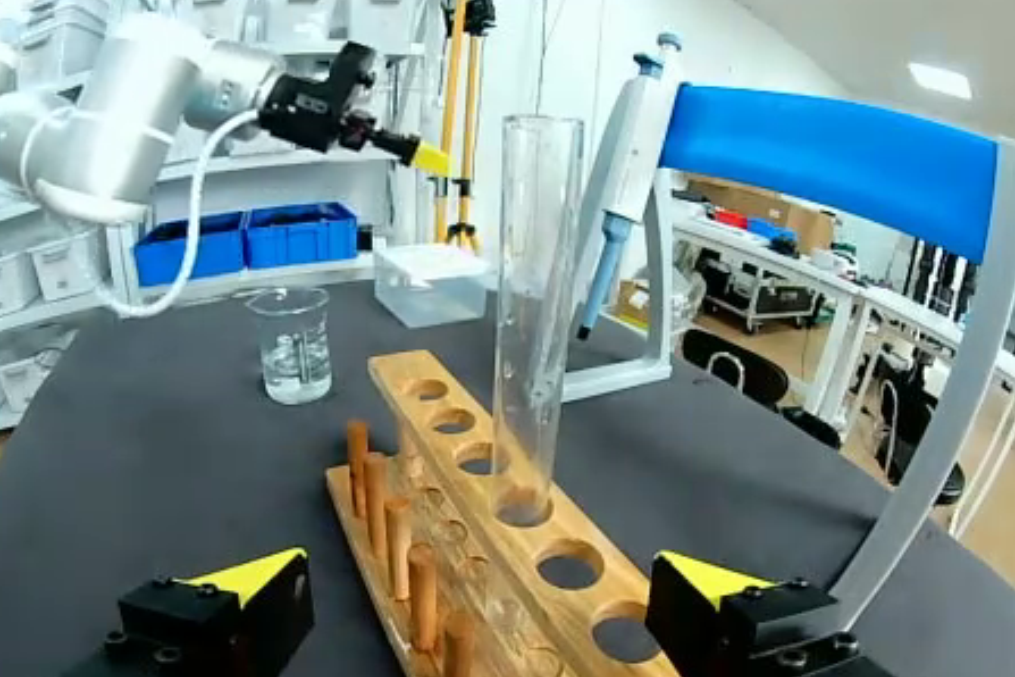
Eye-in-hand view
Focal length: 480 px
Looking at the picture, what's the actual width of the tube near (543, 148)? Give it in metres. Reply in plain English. The breadth of the tube near (543, 148) is about 0.019 metres.
